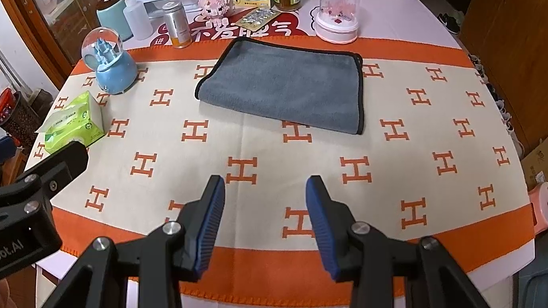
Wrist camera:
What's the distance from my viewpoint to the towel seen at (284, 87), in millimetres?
approximately 436 mm
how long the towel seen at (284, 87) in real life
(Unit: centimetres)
approximately 29.4 cm
